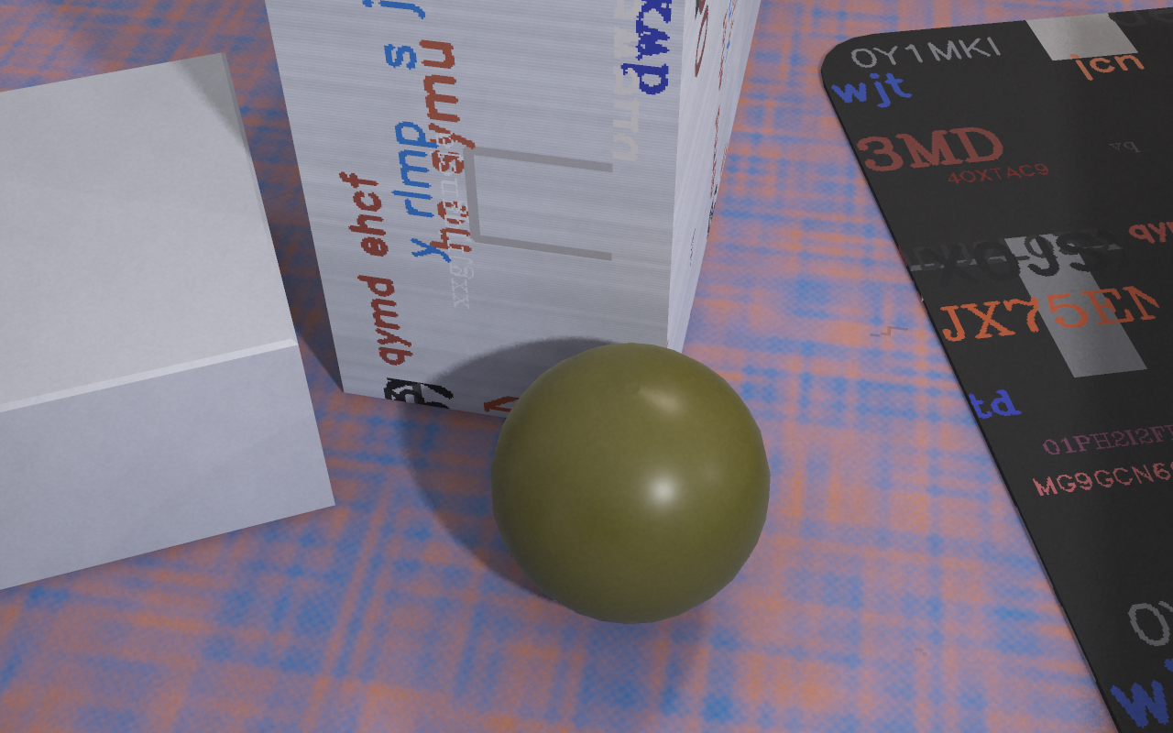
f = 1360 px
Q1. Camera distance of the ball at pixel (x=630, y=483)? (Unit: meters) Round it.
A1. 0.19 m, roughly.

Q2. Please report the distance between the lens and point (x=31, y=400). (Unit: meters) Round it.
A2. About 0.20 m from the camera.

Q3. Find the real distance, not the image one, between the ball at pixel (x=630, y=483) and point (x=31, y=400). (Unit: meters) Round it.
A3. Roughly 0.09 m.

